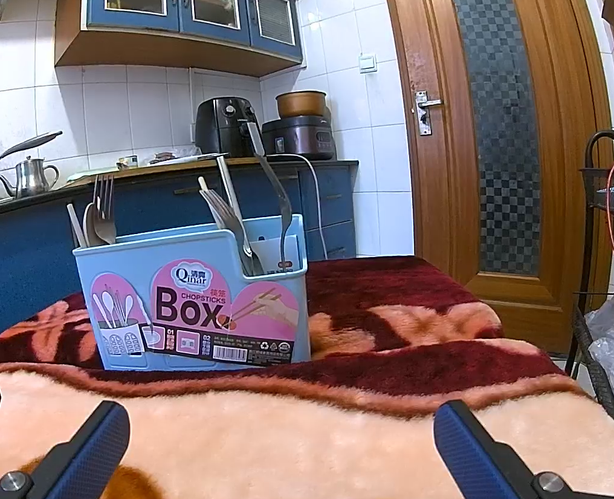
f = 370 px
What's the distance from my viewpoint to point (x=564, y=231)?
116 cm from the camera.

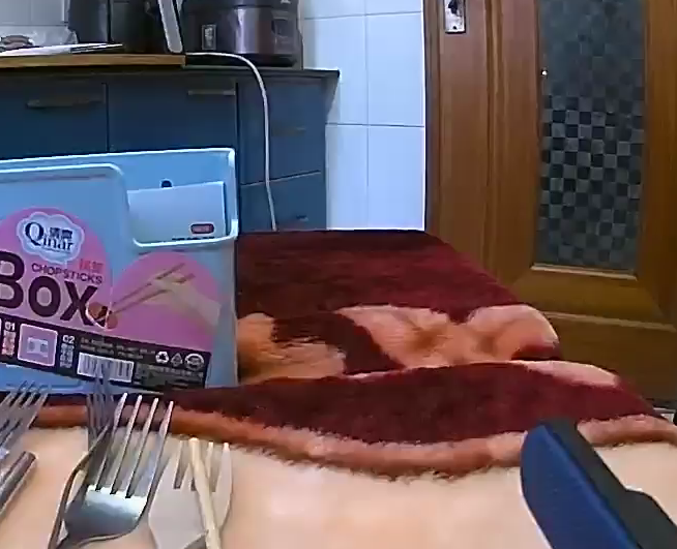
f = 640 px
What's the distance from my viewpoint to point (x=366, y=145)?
168 cm from the camera.

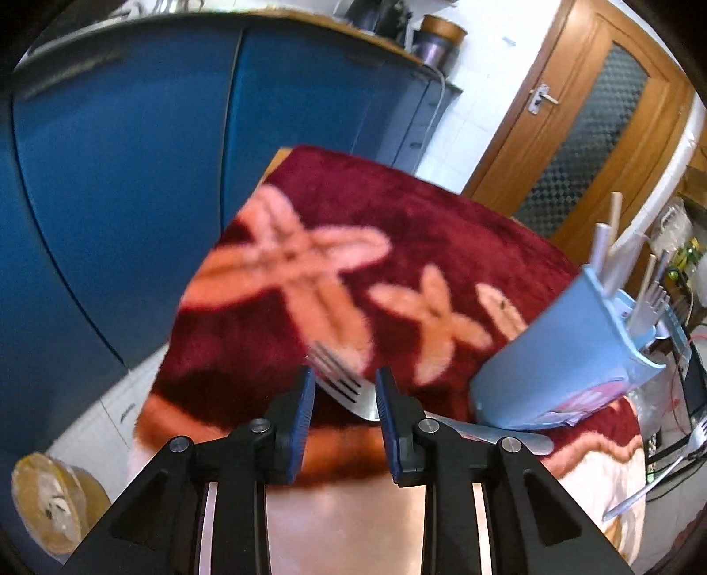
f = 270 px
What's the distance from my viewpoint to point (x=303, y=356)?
14 cm from the camera.

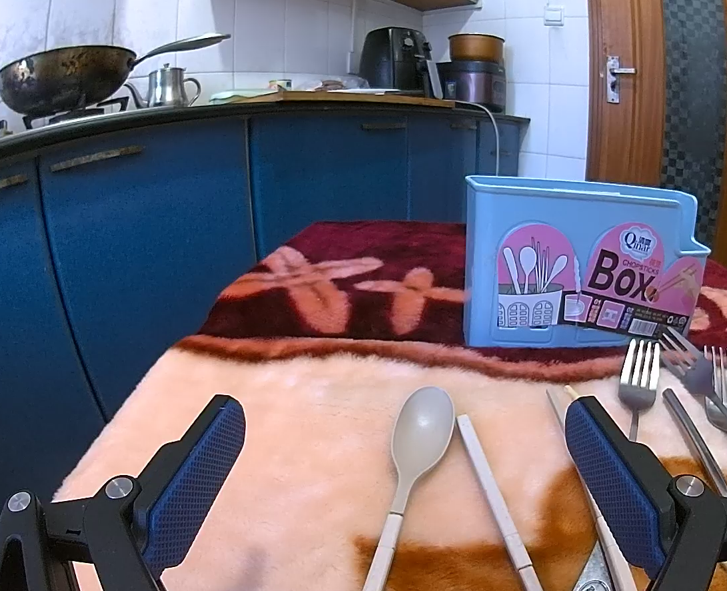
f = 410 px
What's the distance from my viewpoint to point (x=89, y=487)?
15 cm from the camera.

